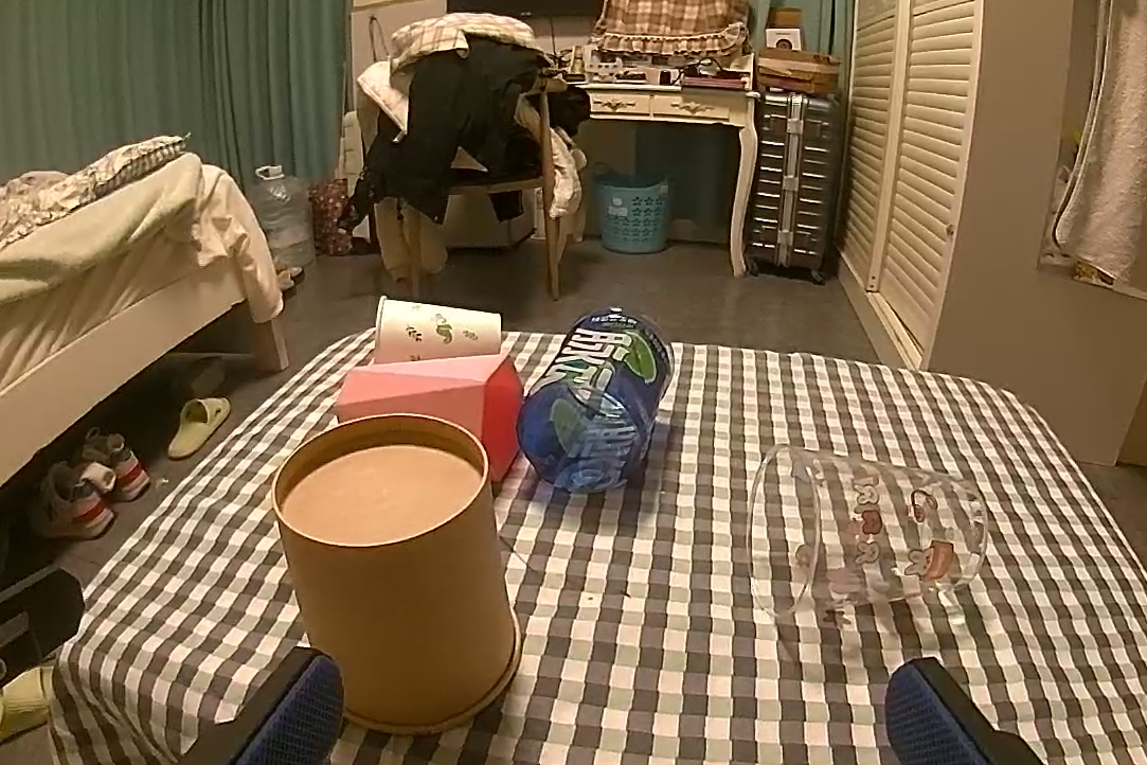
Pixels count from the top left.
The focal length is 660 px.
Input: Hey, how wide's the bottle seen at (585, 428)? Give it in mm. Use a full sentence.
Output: The bottle seen at (585, 428) has a width of 64 millimetres.
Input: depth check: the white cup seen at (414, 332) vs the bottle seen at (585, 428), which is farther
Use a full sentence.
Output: Comparing the white cup seen at (414, 332) with the bottle seen at (585, 428), the object at greater depth is the white cup.
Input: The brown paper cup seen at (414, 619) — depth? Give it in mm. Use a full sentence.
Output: The camera is separated from the brown paper cup seen at (414, 619) by 194 millimetres.
